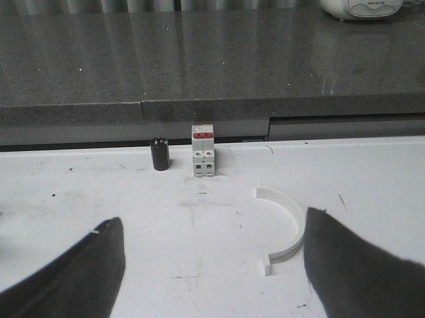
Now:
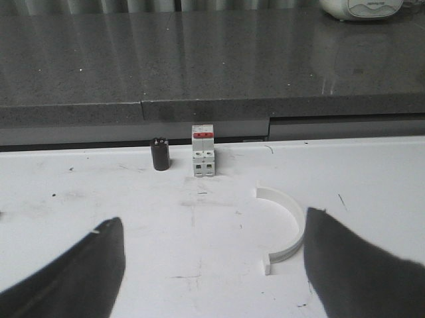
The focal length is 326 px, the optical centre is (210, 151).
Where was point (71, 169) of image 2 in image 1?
[71, 169]
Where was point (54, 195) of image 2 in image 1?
[53, 195]
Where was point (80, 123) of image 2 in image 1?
[79, 123]
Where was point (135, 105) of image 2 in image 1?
[135, 104]
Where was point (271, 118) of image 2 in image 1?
[271, 118]
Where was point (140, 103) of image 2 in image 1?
[140, 102]
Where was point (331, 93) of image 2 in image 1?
[331, 93]
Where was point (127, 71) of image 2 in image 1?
[126, 70]
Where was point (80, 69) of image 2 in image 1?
[80, 69]
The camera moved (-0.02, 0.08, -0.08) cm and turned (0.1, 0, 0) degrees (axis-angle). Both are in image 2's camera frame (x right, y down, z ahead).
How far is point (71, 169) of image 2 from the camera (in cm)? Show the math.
Same point in image 1: (71, 169)
Lens distortion: small
Without the rotation = (71, 169) rotated by (-0.1, 0, 0) degrees = (71, 170)
Disparity in y = 170 - 169 = 1 px, too small to triangulate
Estimated depth ≈ 56.7 cm
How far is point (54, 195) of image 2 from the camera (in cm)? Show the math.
Same point in image 1: (53, 195)
Lens distortion: small
Without the rotation = (53, 195) rotated by (-0.1, 0, 0) degrees = (53, 196)
Disparity in x = 53 - 54 = -1 px, too small to triangulate
Estimated depth ≈ 51.6 cm
